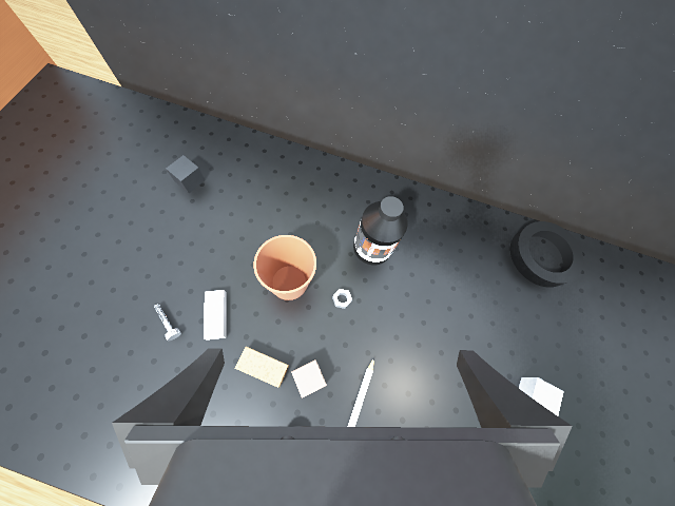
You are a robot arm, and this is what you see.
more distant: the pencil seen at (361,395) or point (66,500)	point (66,500)
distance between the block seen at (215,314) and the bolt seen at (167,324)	6.7 cm
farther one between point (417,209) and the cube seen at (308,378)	point (417,209)
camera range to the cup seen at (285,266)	50.0 cm
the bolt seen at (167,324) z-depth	44.7 cm
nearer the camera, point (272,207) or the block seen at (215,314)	the block seen at (215,314)
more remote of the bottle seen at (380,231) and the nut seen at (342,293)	the nut
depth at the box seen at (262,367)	42.8 cm
